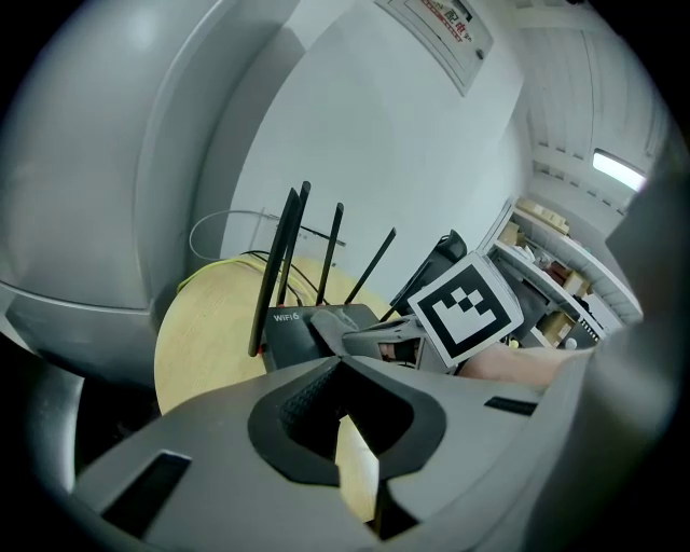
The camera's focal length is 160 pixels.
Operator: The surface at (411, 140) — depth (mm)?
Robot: Roughly 448 mm
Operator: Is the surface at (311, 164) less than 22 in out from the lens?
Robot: Yes
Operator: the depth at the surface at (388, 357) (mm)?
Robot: Roughly 154 mm
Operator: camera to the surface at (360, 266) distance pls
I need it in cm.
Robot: Roughly 70.7 cm
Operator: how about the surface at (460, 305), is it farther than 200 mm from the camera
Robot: No
